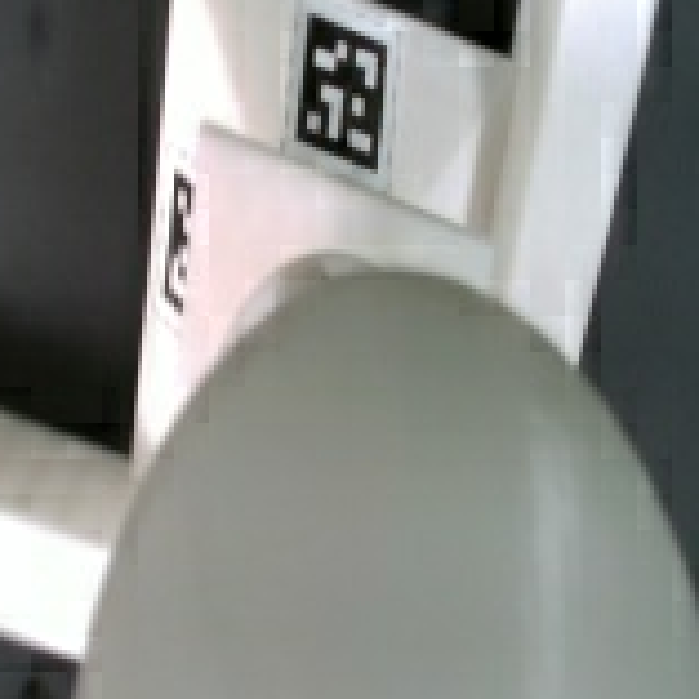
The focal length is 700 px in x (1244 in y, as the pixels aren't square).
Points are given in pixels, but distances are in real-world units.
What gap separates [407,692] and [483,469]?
0.047 feet

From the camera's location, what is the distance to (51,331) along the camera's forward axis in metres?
0.195

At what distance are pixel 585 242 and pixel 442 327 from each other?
0.106m

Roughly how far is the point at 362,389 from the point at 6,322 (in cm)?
15.8

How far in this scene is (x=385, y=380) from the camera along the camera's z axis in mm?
70

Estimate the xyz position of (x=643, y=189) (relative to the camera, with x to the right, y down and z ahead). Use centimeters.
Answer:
(8.1, -2.5, 19.9)

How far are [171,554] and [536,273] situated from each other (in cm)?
12.3

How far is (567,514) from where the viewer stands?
6.8 cm

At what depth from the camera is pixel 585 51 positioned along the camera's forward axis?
0.159 m

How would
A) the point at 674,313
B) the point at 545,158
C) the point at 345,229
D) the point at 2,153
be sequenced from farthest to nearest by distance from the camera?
the point at 674,313
the point at 2,153
the point at 545,158
the point at 345,229

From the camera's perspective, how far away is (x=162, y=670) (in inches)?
2.47

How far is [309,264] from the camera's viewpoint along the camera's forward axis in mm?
126

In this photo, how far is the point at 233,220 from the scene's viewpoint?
5.08 inches

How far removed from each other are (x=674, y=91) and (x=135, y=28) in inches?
5.65

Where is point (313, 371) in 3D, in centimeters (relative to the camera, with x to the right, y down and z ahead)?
(-0.4, 0.1, 7.0)

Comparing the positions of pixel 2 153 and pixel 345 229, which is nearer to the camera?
pixel 345 229

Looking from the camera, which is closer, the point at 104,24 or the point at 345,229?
the point at 345,229

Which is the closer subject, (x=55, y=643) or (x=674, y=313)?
(x=55, y=643)

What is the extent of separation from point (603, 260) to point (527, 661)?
152 mm

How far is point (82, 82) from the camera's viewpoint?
0.183 m

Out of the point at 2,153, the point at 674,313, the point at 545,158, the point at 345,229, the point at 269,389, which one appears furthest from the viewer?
the point at 674,313

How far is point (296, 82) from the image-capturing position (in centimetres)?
16.9

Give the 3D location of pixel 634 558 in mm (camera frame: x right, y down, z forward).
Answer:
(27, 11, 69)
